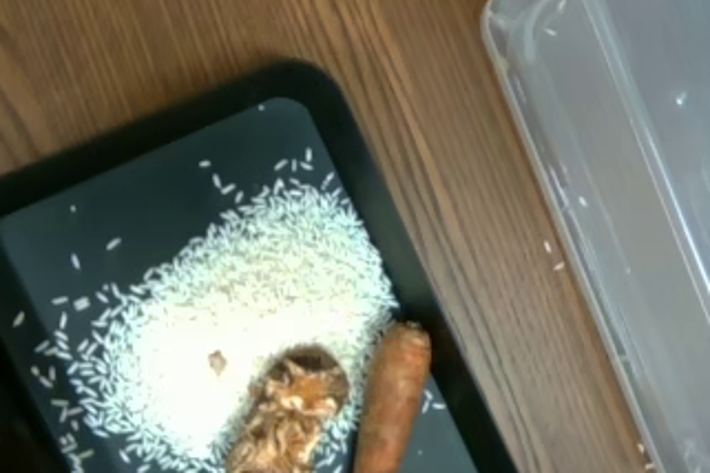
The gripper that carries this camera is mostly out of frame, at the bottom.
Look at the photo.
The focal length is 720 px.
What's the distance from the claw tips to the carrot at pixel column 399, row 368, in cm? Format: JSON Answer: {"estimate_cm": 23.3}
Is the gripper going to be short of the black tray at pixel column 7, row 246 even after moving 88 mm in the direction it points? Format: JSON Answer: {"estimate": true}
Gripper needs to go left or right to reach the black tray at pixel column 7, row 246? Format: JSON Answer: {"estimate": "left"}
